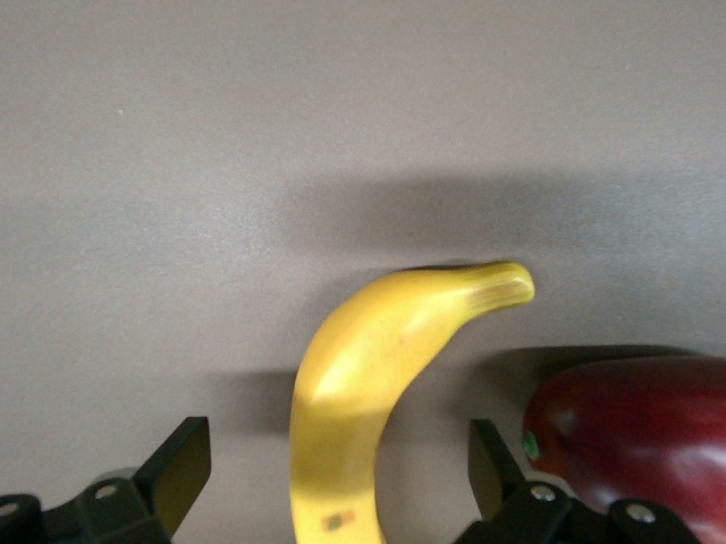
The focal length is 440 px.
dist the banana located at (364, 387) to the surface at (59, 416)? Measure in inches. 5.6 in
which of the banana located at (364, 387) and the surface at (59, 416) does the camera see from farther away the surface at (59, 416)
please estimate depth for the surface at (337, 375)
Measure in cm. 15.1 cm
